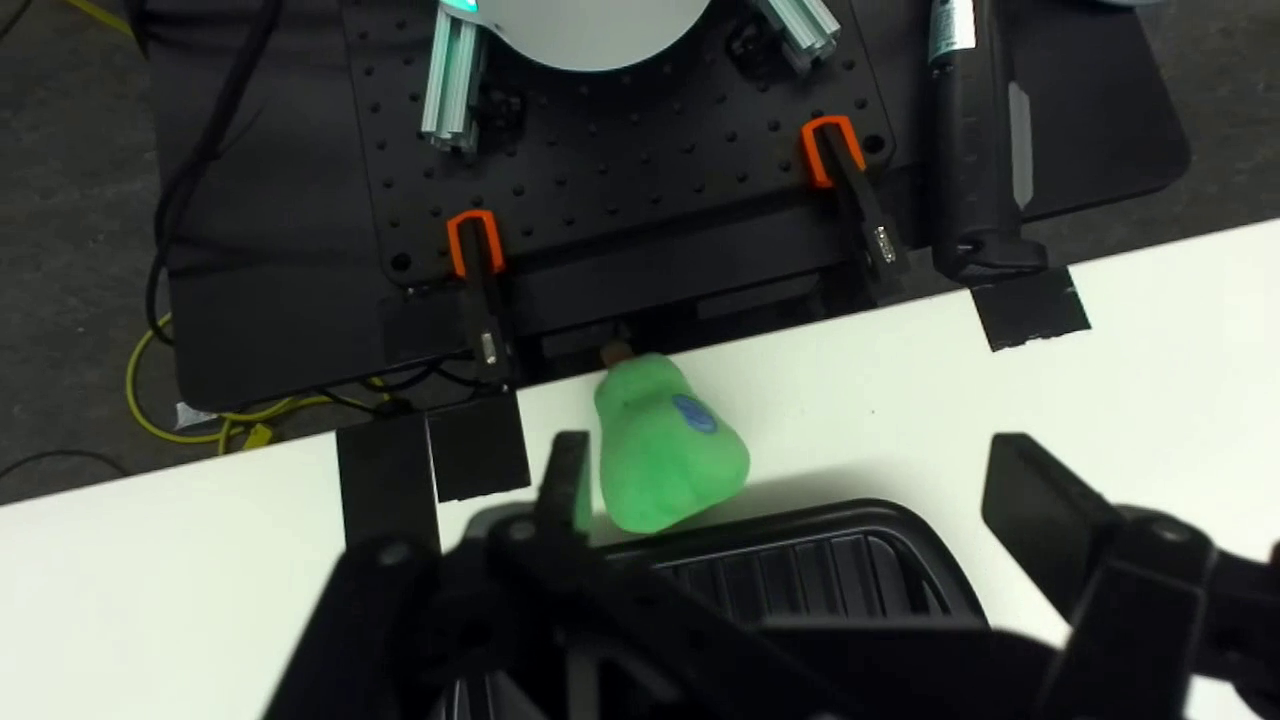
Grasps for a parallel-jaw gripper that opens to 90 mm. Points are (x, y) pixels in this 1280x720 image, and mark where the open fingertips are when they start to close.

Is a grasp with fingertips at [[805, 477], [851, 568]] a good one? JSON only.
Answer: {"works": true}

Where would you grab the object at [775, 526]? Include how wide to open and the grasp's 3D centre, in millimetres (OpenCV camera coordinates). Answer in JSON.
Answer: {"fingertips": [[873, 481], [909, 627]], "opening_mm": 68, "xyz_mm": [117, 90, 347]}

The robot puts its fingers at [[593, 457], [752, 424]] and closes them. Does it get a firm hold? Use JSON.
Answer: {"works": true}

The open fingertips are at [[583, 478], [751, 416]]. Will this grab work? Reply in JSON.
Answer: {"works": true}

